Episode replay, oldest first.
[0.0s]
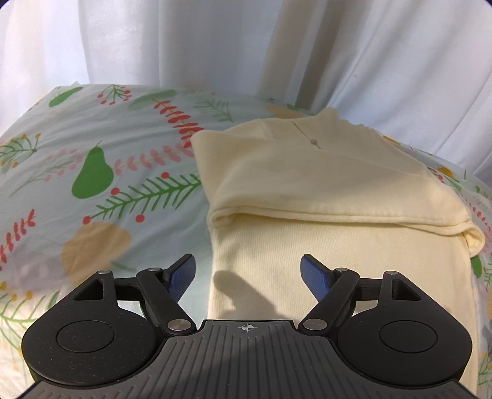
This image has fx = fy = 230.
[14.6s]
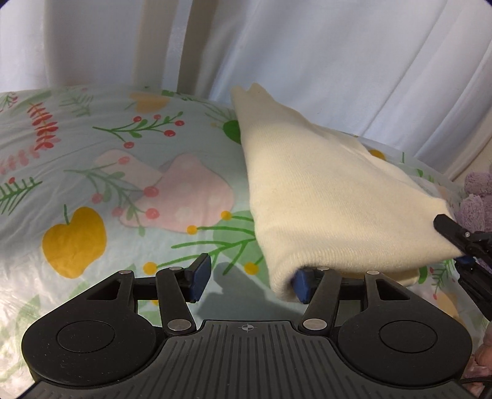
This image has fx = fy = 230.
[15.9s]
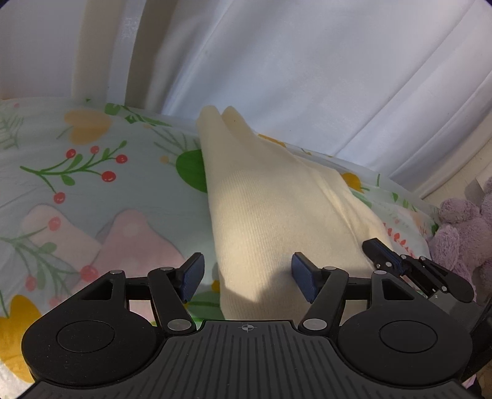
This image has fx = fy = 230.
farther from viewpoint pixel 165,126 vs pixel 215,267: pixel 165,126
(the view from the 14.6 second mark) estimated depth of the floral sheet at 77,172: 18.6cm
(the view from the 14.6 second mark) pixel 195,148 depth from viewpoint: 24.6cm
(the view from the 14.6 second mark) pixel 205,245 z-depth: 17.7cm
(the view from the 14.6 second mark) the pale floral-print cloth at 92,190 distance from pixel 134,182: 4.4cm
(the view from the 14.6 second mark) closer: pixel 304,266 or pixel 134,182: pixel 304,266
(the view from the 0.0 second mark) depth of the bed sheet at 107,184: 22.6cm
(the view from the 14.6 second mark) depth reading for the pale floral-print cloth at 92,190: 18.1cm
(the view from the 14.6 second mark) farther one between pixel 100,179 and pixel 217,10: pixel 217,10
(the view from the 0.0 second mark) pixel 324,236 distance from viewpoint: 22.2cm
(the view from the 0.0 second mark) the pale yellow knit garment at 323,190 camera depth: 24.2cm
